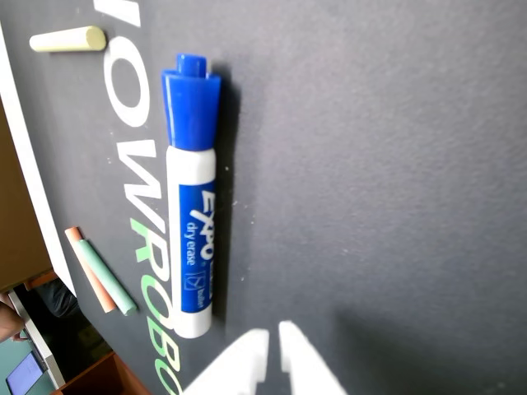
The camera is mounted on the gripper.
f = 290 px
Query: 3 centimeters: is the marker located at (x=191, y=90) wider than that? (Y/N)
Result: N
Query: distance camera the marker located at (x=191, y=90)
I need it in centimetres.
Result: 8.3 centimeters
